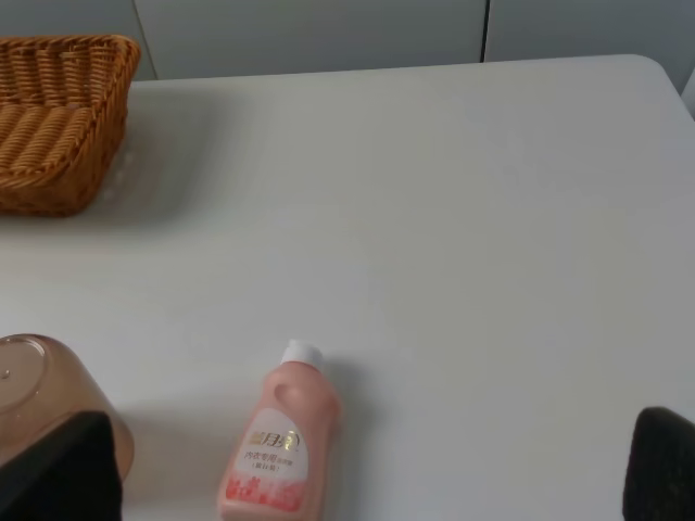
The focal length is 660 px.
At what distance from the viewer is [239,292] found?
18.48 inches

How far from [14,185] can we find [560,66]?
496 mm

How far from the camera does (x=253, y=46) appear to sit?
0.752 m

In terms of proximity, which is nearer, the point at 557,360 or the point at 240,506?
the point at 240,506

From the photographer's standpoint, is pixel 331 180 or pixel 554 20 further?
pixel 554 20

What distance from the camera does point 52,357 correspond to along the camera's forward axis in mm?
313

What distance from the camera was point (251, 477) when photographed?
0.332 meters

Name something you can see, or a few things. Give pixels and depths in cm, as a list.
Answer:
- brownish translucent cup [49,402]: 30.6 cm
- pink bottle [279,433]: 34.8 cm

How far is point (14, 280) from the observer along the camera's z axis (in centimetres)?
48.6

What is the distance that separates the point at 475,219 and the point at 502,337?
112mm

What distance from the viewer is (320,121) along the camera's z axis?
607 millimetres

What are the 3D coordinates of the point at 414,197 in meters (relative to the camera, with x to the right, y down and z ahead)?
(0.052, -0.052, 0.531)

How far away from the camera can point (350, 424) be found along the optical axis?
394 millimetres

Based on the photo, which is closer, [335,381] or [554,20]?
[335,381]

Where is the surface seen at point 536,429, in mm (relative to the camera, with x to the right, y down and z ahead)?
(109, 98, 387)

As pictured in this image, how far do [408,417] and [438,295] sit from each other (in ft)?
0.320

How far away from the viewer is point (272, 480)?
33.0cm

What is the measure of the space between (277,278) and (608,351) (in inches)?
8.96
